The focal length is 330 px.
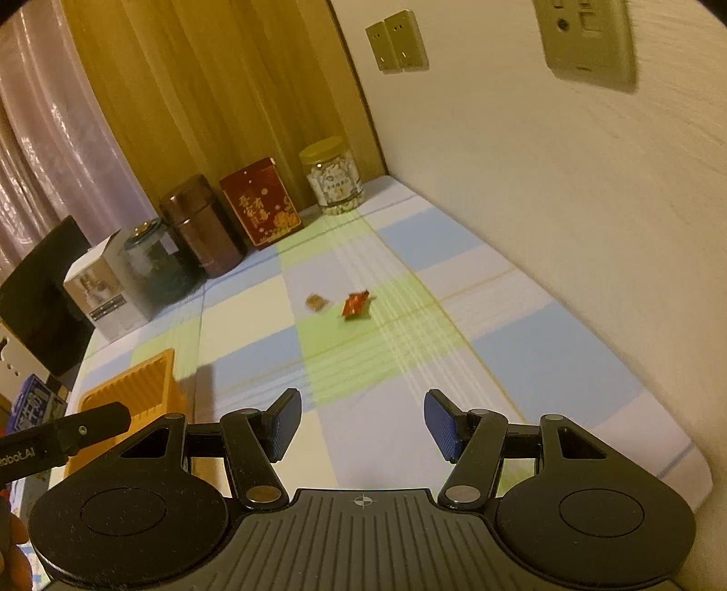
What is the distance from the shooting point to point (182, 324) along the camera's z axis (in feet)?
1.872

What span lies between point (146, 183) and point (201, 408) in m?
0.498

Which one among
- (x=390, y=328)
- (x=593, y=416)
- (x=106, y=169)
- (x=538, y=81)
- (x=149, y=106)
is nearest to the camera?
(x=538, y=81)

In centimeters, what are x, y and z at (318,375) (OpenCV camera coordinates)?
(-4.9, 7.0, 38.5)

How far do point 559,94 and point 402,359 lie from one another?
30.4 centimetres

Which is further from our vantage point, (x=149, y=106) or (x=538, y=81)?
(x=149, y=106)

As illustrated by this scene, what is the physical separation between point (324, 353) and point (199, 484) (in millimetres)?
350

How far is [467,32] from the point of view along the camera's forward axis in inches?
9.65

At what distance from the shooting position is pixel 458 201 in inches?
19.39

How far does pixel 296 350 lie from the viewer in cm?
42.5

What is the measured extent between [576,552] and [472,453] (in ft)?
0.120

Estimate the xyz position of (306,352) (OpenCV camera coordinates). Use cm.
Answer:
(-6.8, 4.7, 41.7)

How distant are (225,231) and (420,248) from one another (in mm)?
383

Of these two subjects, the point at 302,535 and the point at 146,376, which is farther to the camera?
the point at 146,376

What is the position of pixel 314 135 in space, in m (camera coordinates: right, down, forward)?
(-0.100, -0.377, 0.642)

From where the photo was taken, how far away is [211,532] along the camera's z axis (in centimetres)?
4.4

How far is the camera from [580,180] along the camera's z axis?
233 millimetres

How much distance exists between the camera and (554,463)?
0.062 metres

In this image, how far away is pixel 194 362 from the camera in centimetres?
47.7

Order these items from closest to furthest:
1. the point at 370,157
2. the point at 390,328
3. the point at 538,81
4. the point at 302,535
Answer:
the point at 302,535
the point at 538,81
the point at 390,328
the point at 370,157

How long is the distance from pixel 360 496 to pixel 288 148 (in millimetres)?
715

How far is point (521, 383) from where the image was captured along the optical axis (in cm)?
29.3

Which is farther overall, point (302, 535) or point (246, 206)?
point (246, 206)
